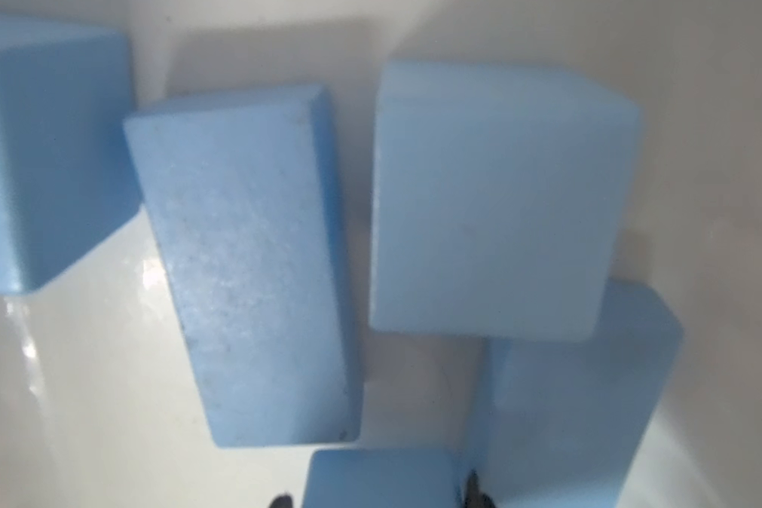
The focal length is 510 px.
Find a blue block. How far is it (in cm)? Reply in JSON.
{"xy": [506, 150], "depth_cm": 5.9}
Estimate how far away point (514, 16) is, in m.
0.08
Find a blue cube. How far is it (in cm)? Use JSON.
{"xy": [234, 156], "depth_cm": 7.4}
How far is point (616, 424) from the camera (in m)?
0.09
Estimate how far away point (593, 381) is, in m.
0.09
